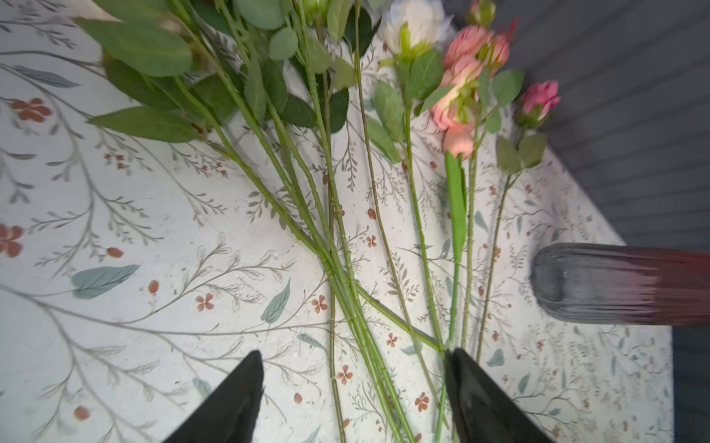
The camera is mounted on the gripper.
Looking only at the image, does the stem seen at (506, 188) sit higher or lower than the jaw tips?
Higher

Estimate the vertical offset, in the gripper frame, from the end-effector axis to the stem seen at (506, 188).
Down: 3.0 centimetres

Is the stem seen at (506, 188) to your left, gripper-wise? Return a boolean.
False

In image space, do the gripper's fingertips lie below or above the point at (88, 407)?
Above

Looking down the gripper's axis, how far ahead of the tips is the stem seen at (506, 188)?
27.1 centimetres

